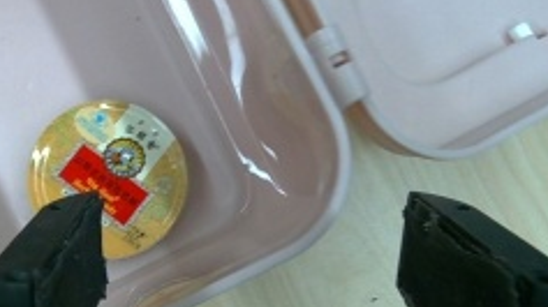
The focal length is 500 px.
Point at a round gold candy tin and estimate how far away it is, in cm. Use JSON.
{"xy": [107, 153], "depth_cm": 21.9}
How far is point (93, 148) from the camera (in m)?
0.22
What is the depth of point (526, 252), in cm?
7.4
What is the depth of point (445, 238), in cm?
8.5
